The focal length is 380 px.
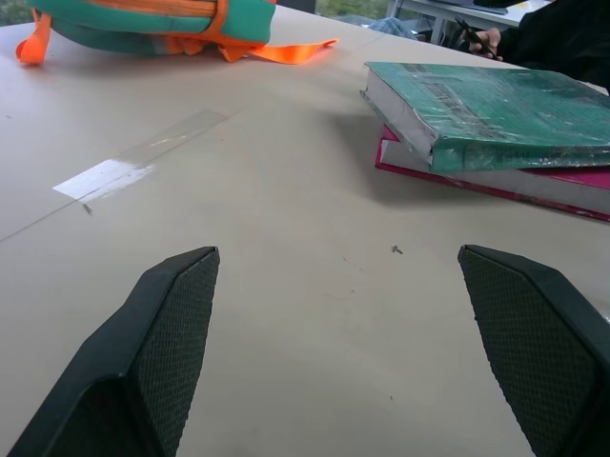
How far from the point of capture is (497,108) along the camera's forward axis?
0.977ft

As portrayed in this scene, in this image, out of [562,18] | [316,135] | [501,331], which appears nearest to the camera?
[501,331]

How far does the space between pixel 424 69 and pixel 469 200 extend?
148 mm

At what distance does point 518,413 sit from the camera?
0.07 meters

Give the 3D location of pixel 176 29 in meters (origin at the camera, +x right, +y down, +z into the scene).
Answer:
(-0.125, -0.195, 0.363)

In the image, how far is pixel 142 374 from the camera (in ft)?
0.19

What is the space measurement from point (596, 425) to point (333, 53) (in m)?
0.55

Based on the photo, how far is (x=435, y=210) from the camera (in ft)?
0.87

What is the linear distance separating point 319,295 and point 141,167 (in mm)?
155

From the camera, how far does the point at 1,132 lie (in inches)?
10.22

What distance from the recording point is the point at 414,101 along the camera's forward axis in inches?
11.09

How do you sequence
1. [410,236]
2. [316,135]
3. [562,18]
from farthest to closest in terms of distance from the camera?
[562,18], [316,135], [410,236]

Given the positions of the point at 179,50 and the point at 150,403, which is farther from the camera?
the point at 179,50

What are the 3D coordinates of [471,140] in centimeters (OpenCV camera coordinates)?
(10.8, -5.8, 24.4)

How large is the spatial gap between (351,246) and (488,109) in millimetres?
170

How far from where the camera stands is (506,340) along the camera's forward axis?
0.08 metres

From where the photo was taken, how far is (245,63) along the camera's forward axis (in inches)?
17.91

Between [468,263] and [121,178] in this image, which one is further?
[121,178]

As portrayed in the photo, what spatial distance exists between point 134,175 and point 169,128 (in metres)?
0.07

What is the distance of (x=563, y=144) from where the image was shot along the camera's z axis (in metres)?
0.26

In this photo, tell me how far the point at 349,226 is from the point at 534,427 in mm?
172

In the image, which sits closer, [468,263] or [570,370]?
[570,370]

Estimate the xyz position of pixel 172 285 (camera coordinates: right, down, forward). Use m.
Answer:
(-0.025, 0.011, 0.072)
